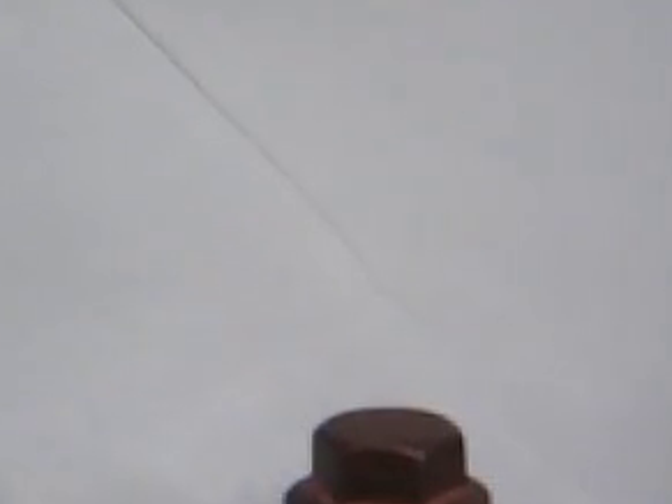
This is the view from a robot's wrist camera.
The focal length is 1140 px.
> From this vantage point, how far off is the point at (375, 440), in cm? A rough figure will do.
11 centimeters
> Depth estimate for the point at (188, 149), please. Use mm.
676 millimeters
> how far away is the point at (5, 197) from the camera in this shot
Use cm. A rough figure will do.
55 centimeters
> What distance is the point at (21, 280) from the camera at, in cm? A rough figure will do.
52 centimeters
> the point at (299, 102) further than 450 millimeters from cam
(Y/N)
Y
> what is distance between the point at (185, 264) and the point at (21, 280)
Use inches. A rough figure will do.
4 inches
